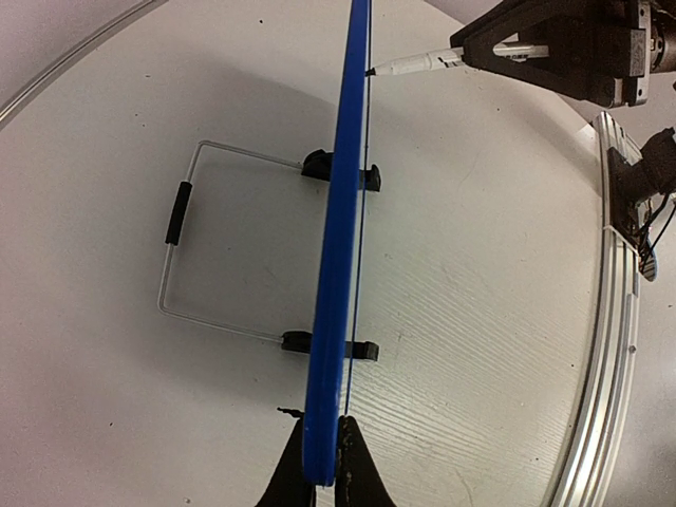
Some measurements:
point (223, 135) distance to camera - 32.6 centimetres
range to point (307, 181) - 33.0 centimetres
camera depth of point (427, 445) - 26.6 centimetres
